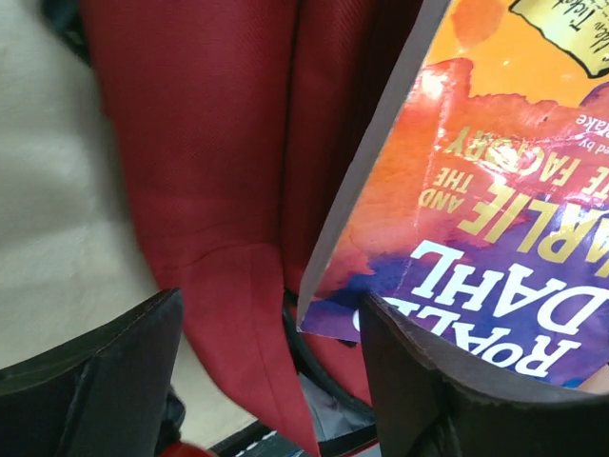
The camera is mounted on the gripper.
Give me the range from the camera to point (327, 309). Answer in centimetres.
15.3 cm.
Compute the depth of point (384, 353) in camera coordinates. Answer in centimetres.
10.7 cm.
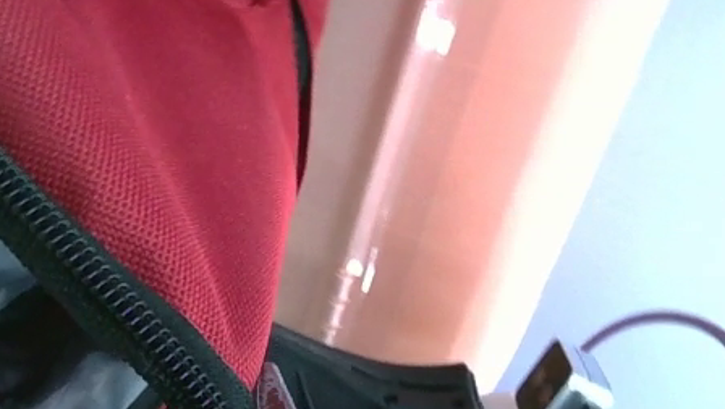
Give me the range from the camera to point (303, 293). Answer in centimetres.
48.0 cm.
Compute the depth of point (699, 285) in camera coordinates. Answer in centimetres.
73.3 cm.
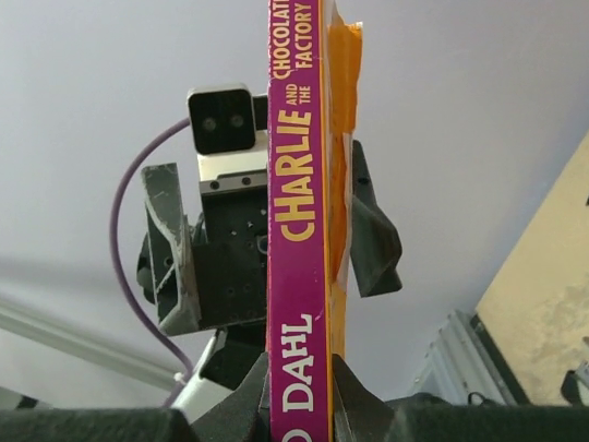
Give me the range from the camera to point (252, 90). Answer in centimetres.
64.9 cm.
Compute the depth of point (24, 171) in camera coordinates. Answer in centimetres.
70.6 cm.
